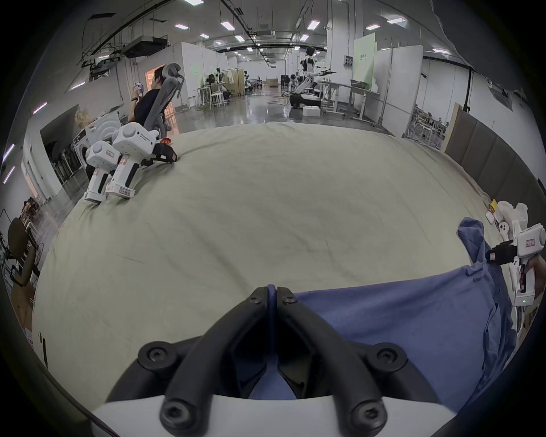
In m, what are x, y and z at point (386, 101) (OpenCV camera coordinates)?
(2.133, -2.234, 2.008)

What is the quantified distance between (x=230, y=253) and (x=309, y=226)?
0.119 meters

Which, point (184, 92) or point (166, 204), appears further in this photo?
point (184, 92)

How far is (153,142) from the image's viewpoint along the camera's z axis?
1.160 ft

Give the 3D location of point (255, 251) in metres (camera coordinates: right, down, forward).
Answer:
(-0.024, 0.043, 0.207)

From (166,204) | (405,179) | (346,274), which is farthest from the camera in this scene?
(405,179)

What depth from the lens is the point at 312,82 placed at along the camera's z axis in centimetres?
274.5

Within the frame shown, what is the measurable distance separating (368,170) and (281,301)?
39.0 centimetres

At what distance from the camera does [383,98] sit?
6.752ft

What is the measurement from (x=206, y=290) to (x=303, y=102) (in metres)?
3.744

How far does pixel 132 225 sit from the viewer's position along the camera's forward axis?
243 millimetres

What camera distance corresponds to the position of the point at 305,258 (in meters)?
0.199

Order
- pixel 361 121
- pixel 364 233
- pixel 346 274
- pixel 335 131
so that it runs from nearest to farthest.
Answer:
1. pixel 346 274
2. pixel 364 233
3. pixel 335 131
4. pixel 361 121

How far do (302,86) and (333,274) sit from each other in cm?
396.9

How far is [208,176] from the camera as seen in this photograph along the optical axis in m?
0.337

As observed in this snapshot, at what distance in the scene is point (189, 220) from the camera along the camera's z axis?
0.248 m

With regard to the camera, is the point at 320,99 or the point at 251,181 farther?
the point at 320,99

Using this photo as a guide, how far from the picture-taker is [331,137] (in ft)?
1.638

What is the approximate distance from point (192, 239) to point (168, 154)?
1.128 feet

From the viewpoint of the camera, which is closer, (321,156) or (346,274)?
(346,274)

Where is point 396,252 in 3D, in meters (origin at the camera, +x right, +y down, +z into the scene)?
(0.186, 0.051, 0.194)

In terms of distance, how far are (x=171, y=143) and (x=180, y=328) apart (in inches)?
27.08

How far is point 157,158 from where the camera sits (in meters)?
0.383
